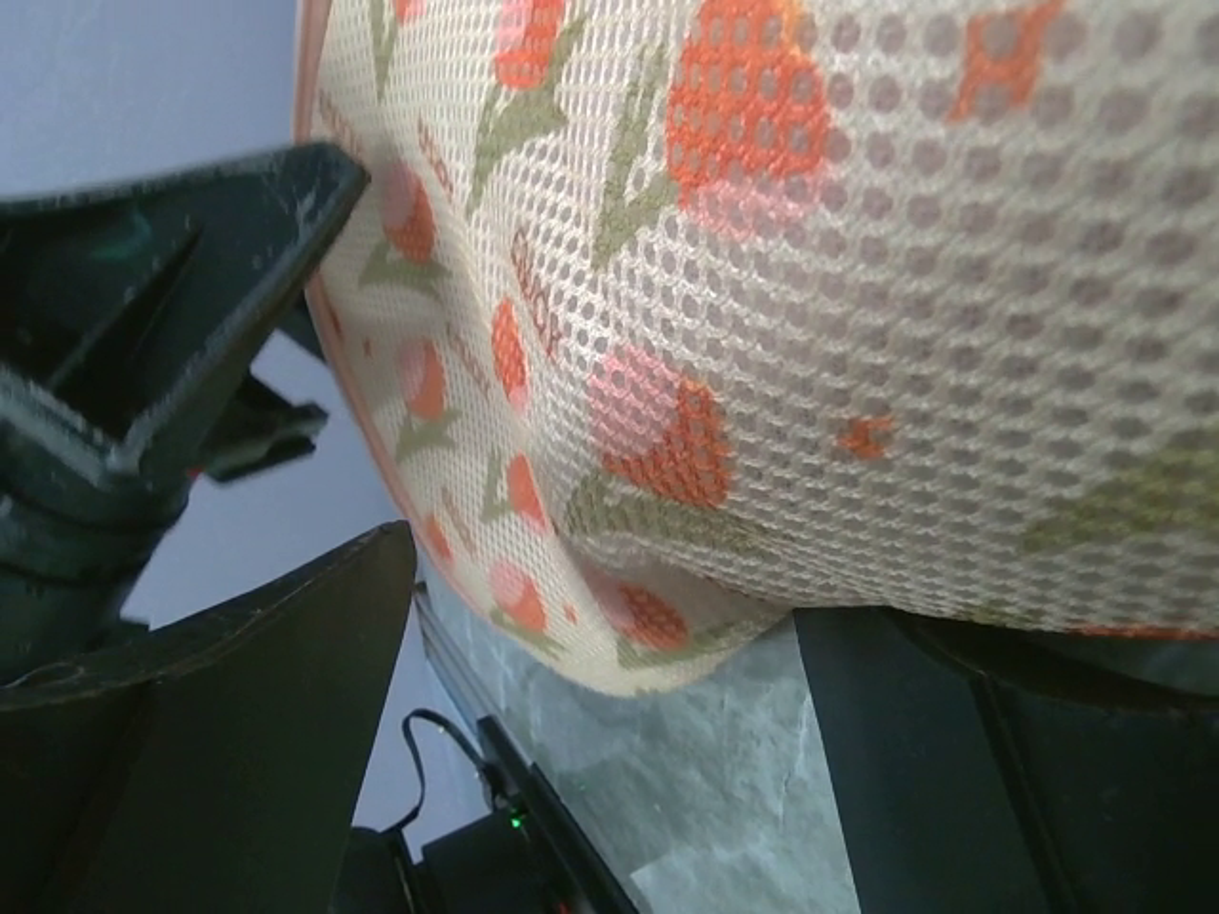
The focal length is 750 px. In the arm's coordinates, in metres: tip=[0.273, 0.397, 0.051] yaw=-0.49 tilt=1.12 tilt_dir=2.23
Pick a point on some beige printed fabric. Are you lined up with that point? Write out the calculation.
Beige printed fabric: at (734, 313)
Spot straight below the gripper: (597, 545)
Offset right in the image ~ 0.055 m
Offset up in the image ~ 0.065 m
Image right, in the arm's axes = (cos(yaw), sin(yaw)) = (cos(-0.49), sin(-0.49)) = (0.882, -0.471)
Image up, in the arm's axes = (-sin(yaw), cos(yaw)) = (0.471, 0.882)
Move = offset right * image right + offset up * image up = 0.055 * (0.882, -0.471) + 0.065 * (0.471, 0.882) = (0.079, 0.031) m
Target = tip + move = (0.273, 0.397) + (0.079, 0.031) = (0.352, 0.428) m
Distance to move = sqrt(0.079**2 + 0.031**2) = 0.085 m
Lined up (within 0.02 m)? 0.085 >= 0.02, so no
